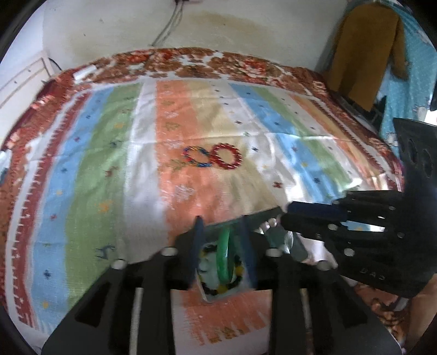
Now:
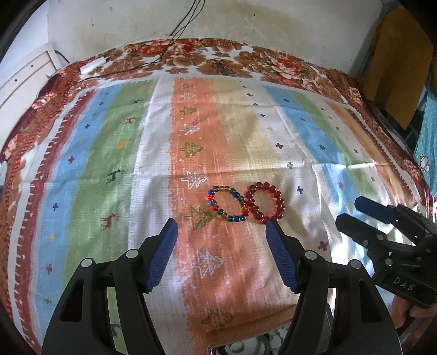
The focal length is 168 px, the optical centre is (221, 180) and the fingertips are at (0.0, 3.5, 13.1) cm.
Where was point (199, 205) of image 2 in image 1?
[177, 158]
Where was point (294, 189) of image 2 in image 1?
[250, 148]
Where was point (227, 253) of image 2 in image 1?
[197, 186]
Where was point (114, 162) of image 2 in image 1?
[114, 135]
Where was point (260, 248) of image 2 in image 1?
[223, 184]
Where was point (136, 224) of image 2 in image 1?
[131, 171]
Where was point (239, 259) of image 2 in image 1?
[206, 190]
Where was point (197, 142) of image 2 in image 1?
[175, 122]
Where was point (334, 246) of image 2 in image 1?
[287, 186]
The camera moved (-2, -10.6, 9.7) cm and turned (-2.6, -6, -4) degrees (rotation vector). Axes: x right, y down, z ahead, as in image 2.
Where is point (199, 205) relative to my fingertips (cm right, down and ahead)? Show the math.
Same point in image 1: (177, 158)
Lens distortion: small
With the camera's turn undone = (177, 158) rotated by (2.6, 6, 4) degrees = (197, 148)
Shift in y = 148 - 205 = -57 px
Pixels from centre = 148 - 180 = -32 px
Depth = (focal length * move down - pixels from centre * move ahead) / shift = (168 * (-10.6) - (-32) * 9.7) / (-57) = (-1780.8 - (-310.4)) / (-57) = -1470.4 / (-57) = 25.8 cm
Right of the camera = (x - centre x) * depth / focal length = (199 - 221) * 25.8 / 168 = -3.4 cm
Down from the camera = (y - centre y) * depth / focal length = (205 - 180) * 25.8 / 168 = 3.8 cm
Offset = (right, down, depth) - fingertips = (-3.4, 3.8, 25.8) - (0.0, 3.5, 13.1) = (-3.4, 0.3, 12.7) cm
Between the fingers? no
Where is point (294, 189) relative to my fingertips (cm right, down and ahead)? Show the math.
Same point in image 1: (250, 148)
Lens distortion: small
With the camera's turn undone = (250, 148) rotated by (2.6, 6, 4) degrees = (271, 142)
Shift in y = 142 - 189 = -47 px
Pixels from centre = 142 - 180 = -38 px
Depth = (focal length * move down - pixels from centre * move ahead) / shift = (168 * (-10.6) - (-38) * 9.7) / (-47) = (-1780.8 - (-368.6)) / (-47) = -1412.2 / (-47) = 30.0 cm
Right of the camera: about 14.1 cm
Down from the camera: about 1.8 cm
Offset = (right, down, depth) - fingertips = (14.1, 1.8, 30.0) - (0.0, 3.5, 13.1) = (14.1, -1.7, 16.9) cm
Between the fingers? no
